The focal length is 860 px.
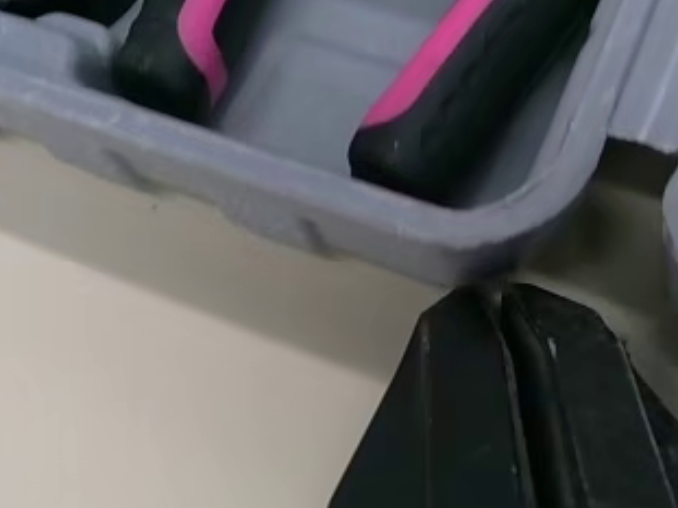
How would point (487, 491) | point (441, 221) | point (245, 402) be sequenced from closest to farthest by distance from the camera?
1. point (487, 491)
2. point (441, 221)
3. point (245, 402)

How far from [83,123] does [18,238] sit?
30 mm

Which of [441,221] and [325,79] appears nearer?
[441,221]

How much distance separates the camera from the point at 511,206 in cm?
8.4

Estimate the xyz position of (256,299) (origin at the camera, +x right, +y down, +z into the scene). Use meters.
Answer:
(-0.010, 0.006, 0.110)

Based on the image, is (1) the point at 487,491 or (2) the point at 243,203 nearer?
(1) the point at 487,491

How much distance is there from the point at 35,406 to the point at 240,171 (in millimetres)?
43

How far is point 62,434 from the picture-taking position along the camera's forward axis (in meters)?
0.109

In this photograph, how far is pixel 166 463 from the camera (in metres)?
0.105

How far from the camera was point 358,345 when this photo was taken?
105mm

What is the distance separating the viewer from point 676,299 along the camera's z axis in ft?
0.273

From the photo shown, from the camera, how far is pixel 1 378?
114 mm

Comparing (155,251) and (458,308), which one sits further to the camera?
(155,251)

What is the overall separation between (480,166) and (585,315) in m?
0.023

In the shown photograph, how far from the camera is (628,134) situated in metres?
0.086

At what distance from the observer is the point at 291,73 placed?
0.365 feet

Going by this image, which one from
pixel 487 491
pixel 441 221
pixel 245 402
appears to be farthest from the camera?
pixel 245 402

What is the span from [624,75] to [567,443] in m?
0.043

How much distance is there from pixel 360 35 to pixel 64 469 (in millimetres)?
65

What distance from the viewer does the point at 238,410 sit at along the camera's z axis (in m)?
0.106

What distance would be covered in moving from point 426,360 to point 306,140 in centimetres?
3.8

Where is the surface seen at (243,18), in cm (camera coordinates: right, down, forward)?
(-1.2, -3.0, 11.0)

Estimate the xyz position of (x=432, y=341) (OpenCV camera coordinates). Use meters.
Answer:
(0.009, 0.009, 0.084)
